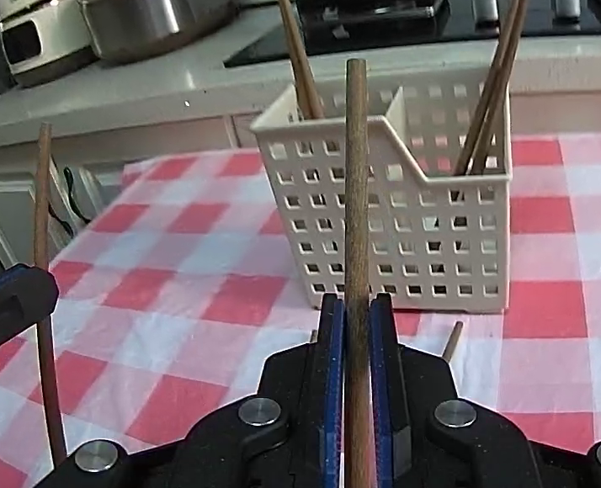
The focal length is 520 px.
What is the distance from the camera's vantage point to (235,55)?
684mm

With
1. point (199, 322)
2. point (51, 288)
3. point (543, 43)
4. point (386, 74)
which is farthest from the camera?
point (543, 43)

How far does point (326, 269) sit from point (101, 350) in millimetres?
198

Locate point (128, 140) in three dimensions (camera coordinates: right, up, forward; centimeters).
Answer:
(-25.5, 14.6, 72.6)

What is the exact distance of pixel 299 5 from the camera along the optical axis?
727mm

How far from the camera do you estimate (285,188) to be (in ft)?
1.05

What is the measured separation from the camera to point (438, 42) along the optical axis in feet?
1.82

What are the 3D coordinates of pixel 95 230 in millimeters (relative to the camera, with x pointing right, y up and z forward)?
(-240, 12, 576)

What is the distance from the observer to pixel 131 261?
501mm

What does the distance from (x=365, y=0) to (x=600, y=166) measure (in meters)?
0.44

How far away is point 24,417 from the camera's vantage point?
1.135 ft

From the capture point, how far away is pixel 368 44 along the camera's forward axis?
1.989ft

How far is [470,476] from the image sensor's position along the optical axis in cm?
7.1

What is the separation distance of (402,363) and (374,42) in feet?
1.91

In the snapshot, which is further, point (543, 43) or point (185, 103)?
point (185, 103)

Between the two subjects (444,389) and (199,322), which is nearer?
(444,389)

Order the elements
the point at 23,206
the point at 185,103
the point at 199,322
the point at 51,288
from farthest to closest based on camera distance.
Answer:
the point at 23,206
the point at 185,103
the point at 199,322
the point at 51,288

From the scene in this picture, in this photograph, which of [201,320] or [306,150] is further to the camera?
[201,320]

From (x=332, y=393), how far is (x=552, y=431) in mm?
217

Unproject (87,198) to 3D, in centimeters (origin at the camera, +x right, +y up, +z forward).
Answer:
(-37.0, 7.0, 84.3)

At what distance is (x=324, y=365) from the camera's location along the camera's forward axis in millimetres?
96

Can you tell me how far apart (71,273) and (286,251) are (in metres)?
0.23

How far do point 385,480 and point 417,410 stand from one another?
0.055 feet
